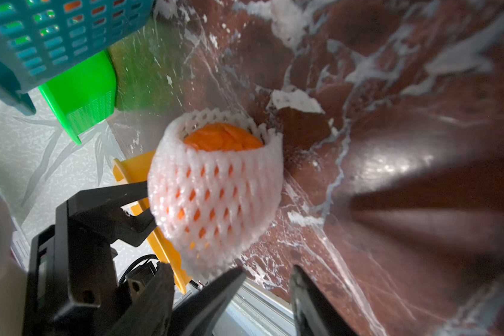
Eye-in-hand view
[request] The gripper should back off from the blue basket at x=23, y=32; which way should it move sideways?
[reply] right
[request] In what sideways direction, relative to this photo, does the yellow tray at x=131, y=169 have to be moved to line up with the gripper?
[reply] right
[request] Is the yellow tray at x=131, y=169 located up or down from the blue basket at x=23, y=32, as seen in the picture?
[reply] down
